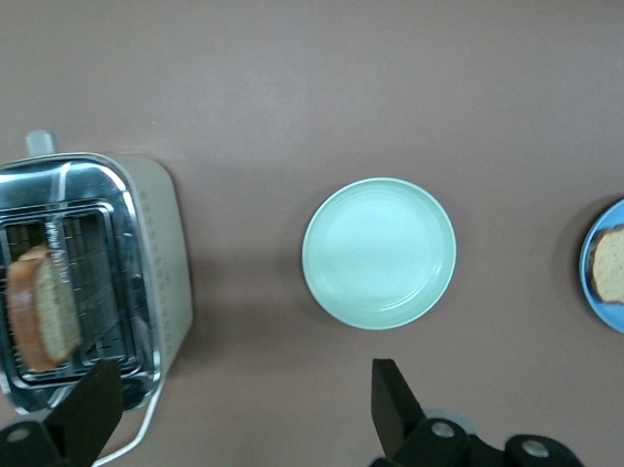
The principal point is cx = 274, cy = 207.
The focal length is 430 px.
- Roughly where is the slice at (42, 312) relative to the camera, in centimetres? Use x right, y down, z forward for the axes and give x, y, z.
= [-19.4, 8.7, 35.4]
- Assuming the axes x right, y down, z forward, what is the location of the toaster in centimetres relative to the camera?
= [-15.2, 0.5, 37.8]
